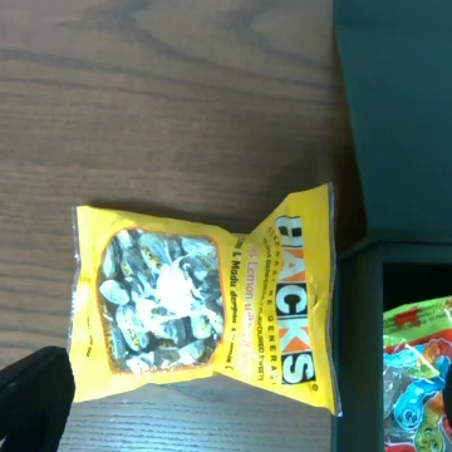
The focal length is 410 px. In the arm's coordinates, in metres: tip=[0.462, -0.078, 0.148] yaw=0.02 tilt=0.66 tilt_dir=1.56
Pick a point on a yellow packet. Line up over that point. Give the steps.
Yellow packet: at (204, 300)
Where the gripper would land: (248, 338)
Error right in the image ≈ -0.024 m
Error up in the image ≈ 0.019 m
Image right, in the arm's axes = (cos(yaw), sin(yaw)) = (cos(0.02), sin(0.02)) = (1.000, 0.020)
Image up, in the arm's axes = (-sin(yaw), cos(yaw)) = (-0.020, 1.000)
Move = error right · image right + error up · image up = -0.024 · (1.000, 0.020) + 0.019 · (-0.020, 1.000) = (-0.024, 0.019) m
Goal = tip + move = (0.462, -0.078) + (-0.024, 0.019) = (0.438, -0.059) m
Distance to move = √((-0.024)² + 0.019²) = 0.031 m
Lined up already (within 0.02 m)? 0.031 ≥ 0.02, so no
